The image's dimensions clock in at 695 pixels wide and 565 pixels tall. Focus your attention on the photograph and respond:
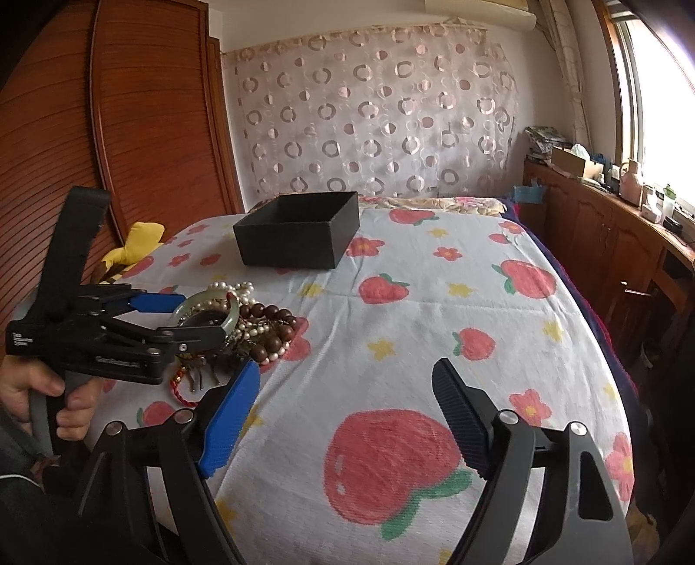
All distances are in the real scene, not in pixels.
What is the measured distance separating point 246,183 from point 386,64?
158.6 cm

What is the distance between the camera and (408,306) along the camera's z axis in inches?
9.23

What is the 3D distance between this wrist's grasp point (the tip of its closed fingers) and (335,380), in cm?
5.4

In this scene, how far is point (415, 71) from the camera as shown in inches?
55.70

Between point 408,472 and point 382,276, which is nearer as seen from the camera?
point 408,472

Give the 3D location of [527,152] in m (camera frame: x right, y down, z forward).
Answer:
(1.449, -1.122, 1.555)

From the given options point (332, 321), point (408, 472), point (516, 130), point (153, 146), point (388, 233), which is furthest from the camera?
point (516, 130)

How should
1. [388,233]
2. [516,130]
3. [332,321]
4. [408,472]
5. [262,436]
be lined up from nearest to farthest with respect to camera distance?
[408,472] → [262,436] → [332,321] → [388,233] → [516,130]

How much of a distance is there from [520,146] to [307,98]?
1.723 metres

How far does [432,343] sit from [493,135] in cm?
211.3

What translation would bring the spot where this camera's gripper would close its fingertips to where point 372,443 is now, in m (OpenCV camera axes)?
(0.014, 0.050, 0.007)

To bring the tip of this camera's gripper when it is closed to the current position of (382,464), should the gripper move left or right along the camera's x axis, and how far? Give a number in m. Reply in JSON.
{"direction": "right", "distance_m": 0.019}

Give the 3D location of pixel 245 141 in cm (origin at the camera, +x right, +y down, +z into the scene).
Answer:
(-87.5, -132.3, 194.1)

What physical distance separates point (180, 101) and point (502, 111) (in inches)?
82.43

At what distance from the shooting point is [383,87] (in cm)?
154.7

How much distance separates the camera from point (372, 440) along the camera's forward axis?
13.8 cm

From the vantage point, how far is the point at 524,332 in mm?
189

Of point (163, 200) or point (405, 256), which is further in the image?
point (163, 200)

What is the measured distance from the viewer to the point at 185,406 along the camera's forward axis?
0.526 feet

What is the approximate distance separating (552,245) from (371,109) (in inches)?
63.61

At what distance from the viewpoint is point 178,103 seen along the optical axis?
31.48 inches

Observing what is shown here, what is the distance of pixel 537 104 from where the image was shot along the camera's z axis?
1.286 m

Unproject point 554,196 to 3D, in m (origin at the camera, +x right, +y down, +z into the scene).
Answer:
(1.363, -0.633, 1.277)

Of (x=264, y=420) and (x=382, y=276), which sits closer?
(x=264, y=420)

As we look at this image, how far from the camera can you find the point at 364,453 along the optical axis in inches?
5.16

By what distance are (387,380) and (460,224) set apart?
0.991 ft

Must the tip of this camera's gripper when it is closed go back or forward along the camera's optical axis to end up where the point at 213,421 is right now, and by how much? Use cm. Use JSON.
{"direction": "back", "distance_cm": 6.1}
